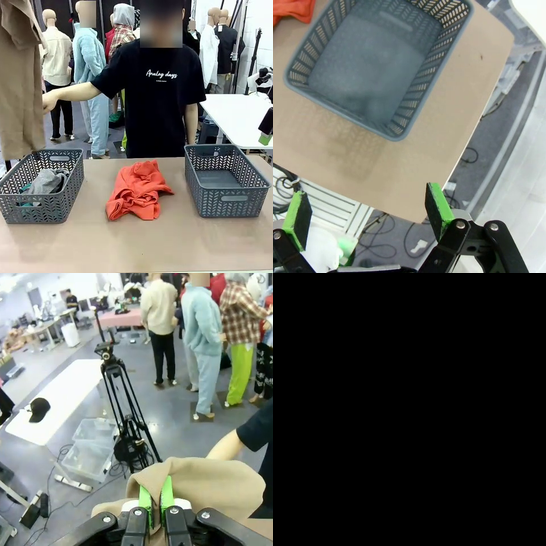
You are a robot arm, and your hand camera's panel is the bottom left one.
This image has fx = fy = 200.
> Is the distance from the camera to the surface at x=81, y=498 smaller than the distance from the camera to the surface at x=112, y=320?
yes
> Is the distance from the camera to the surface at x=119, y=455 smaller than the distance from the camera to the surface at x=110, y=320?
yes
> Is the distance from the camera to the surface at x=201, y=449 smaller than the distance from the camera to the surface at x=252, y=369?
yes
> The surface at x=271, y=340 closer than 3 ft to the lens?
no
